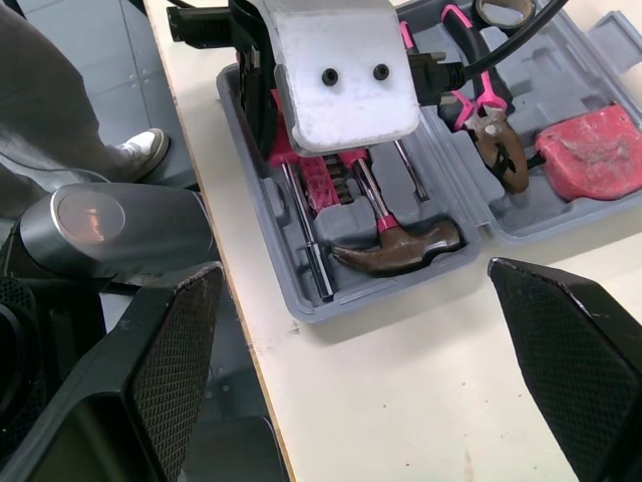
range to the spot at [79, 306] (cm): 32
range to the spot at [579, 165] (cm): 23
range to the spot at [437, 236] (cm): 23
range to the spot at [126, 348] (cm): 6
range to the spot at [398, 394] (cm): 22
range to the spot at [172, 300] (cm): 7
